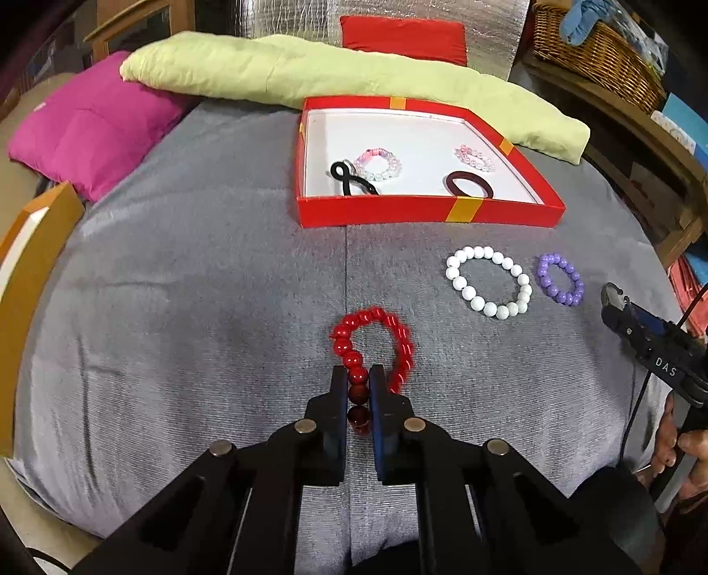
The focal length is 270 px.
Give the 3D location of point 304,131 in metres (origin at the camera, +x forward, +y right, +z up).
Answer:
(0.262, -0.056, 0.196)

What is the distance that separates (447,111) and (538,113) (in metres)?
0.207

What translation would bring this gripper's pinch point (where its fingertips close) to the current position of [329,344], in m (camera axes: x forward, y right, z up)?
(0.021, -0.013, 0.011)

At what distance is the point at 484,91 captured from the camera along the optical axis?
346 mm

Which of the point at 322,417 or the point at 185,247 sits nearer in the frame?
the point at 322,417

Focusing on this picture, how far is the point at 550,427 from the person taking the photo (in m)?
0.128

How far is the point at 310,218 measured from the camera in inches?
7.73

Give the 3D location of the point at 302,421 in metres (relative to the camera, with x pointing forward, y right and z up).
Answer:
(0.082, -0.017, -0.039)

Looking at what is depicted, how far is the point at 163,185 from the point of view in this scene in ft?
0.746

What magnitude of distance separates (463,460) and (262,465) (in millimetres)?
57

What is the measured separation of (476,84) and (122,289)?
0.613 metres

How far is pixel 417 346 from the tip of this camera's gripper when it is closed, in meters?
0.045

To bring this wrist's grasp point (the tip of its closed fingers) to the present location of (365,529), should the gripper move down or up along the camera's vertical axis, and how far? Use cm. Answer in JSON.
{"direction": "down", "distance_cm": 8.6}

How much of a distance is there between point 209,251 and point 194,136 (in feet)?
0.858

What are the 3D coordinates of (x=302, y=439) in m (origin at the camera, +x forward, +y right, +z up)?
(0.073, -0.016, -0.041)

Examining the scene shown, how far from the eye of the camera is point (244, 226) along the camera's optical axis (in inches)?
7.79

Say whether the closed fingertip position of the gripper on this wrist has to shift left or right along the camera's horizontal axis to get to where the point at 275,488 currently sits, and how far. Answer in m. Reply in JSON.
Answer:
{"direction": "left", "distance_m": 0.019}

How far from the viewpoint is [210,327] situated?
15.1 cm

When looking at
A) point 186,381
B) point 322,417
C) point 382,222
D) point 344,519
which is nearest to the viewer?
point 322,417

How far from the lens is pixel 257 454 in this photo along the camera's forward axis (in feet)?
0.227

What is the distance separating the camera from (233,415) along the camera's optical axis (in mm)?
128

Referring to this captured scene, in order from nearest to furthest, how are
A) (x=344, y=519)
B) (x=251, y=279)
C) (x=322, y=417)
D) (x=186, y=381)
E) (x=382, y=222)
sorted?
(x=322, y=417) → (x=344, y=519) → (x=186, y=381) → (x=251, y=279) → (x=382, y=222)

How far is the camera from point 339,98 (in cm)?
31.5

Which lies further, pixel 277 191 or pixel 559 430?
pixel 277 191

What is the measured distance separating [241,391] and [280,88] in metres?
0.387

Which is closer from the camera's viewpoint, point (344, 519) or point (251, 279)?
point (344, 519)

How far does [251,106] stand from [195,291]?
364mm
